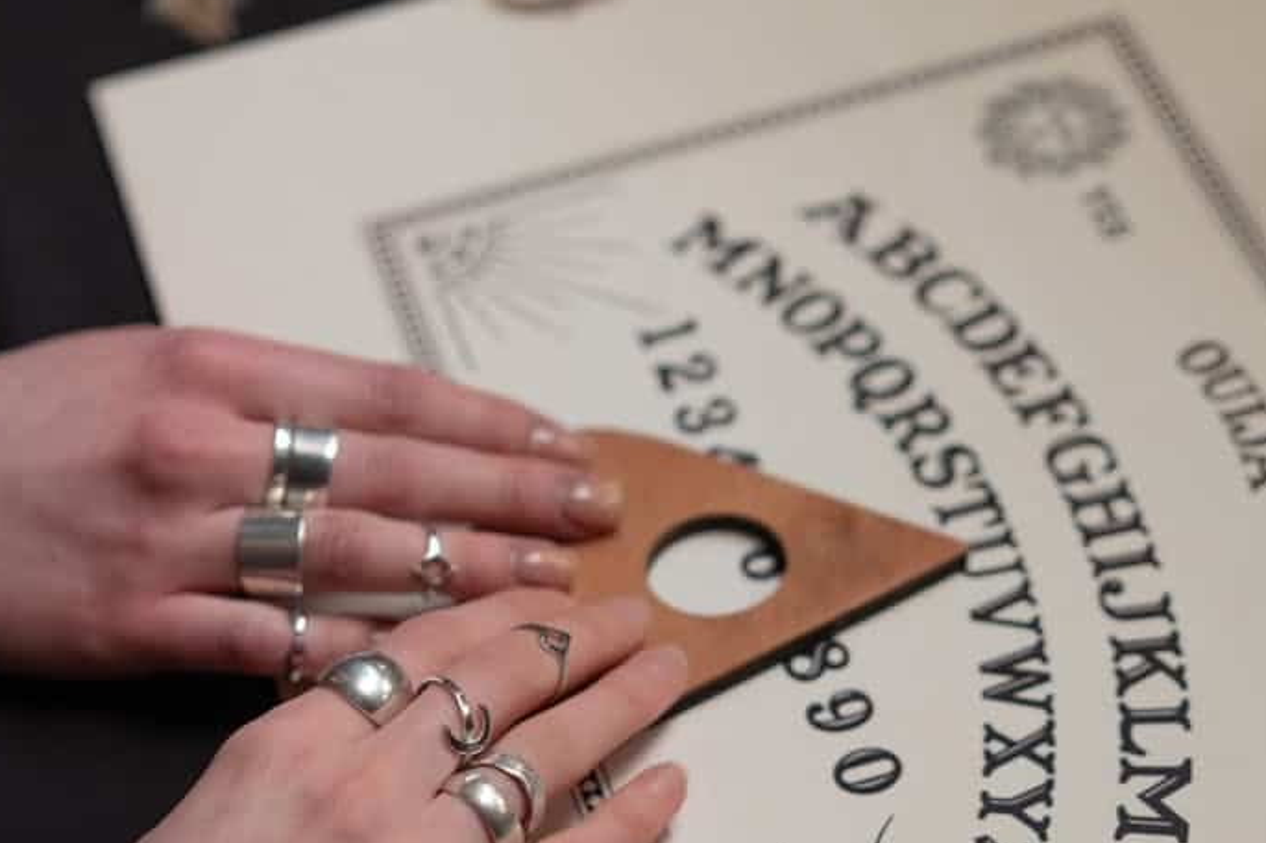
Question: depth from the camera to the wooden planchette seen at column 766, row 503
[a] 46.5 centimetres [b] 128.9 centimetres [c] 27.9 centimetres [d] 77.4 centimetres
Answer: d

